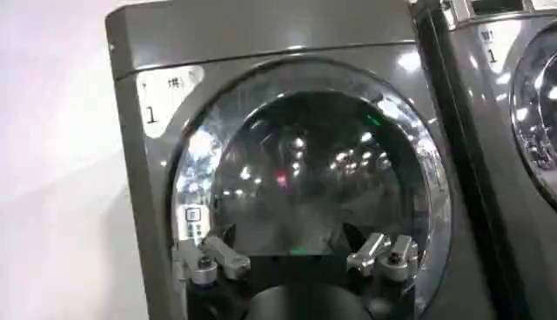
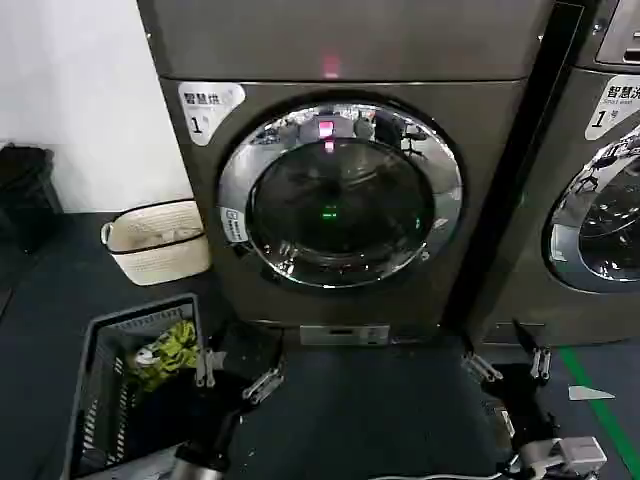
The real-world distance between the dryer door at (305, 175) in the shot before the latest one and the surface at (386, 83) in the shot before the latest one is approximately 263 mm.
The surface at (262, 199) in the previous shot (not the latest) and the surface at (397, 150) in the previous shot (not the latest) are 292 mm apart.
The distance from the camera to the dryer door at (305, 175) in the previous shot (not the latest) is 565 mm.
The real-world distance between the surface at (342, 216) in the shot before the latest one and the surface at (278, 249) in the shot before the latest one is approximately 139 mm.
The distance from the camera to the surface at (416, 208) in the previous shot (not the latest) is 574 mm.
